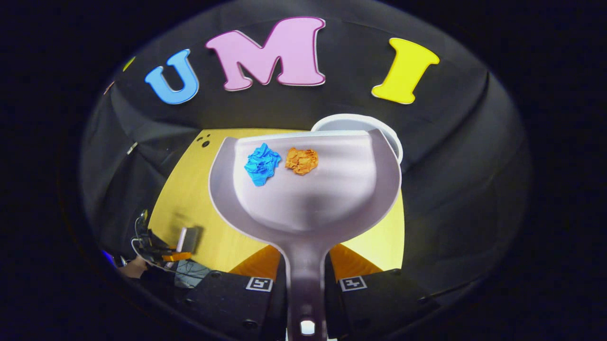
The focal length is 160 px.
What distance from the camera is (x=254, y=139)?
19.6cm

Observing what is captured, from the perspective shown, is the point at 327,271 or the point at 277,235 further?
the point at 277,235

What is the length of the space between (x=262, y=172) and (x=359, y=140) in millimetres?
132

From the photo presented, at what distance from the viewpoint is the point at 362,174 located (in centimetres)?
17.2

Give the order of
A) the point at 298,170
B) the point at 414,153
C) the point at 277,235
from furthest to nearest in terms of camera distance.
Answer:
the point at 414,153
the point at 298,170
the point at 277,235

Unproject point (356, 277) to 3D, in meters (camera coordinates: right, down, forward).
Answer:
(0.030, 0.067, 0.063)

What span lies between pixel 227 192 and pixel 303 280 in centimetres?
13.3

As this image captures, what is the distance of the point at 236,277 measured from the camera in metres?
0.061

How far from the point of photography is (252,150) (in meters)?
0.193

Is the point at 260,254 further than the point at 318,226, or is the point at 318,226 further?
the point at 318,226

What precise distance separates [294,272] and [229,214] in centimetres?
8.9

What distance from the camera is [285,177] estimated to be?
0.182 m

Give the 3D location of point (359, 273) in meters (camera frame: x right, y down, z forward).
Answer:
(0.035, 0.072, 0.071)

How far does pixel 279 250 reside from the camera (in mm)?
109

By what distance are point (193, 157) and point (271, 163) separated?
1.412 feet

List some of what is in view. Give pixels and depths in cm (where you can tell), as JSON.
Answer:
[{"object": "white garbage bin", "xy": [393, 137]}, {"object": "blue paper wad", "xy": [262, 163], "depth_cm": 18.1}, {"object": "dustpan", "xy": [303, 189], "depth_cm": 17.3}, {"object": "smaller orange wad", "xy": [302, 160], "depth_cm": 18.0}]

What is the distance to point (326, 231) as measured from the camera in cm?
14.1

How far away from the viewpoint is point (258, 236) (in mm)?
122
